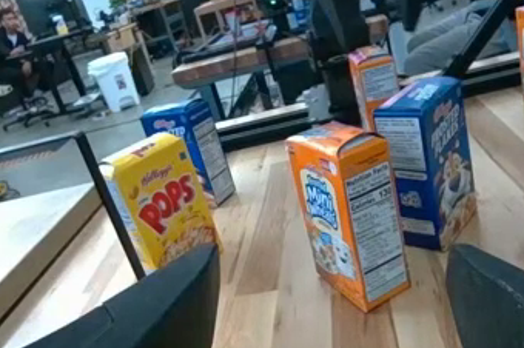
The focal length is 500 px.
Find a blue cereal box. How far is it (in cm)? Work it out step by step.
Pixel: (184, 117)
Opposite edges: (163, 105), (232, 178)
Size in the image = √((232 - 163)² + (178 - 105)²) = 100 px
Physical size ≈ 11.9 cm
Distance from the camera = focal length · physical size / size in the image = 500 · 11.9 / 100 = 59.5 cm
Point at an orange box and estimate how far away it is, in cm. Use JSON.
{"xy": [341, 154], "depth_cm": 31.5}
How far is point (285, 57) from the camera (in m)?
1.75
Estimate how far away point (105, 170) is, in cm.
41.5
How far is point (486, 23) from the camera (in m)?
0.69
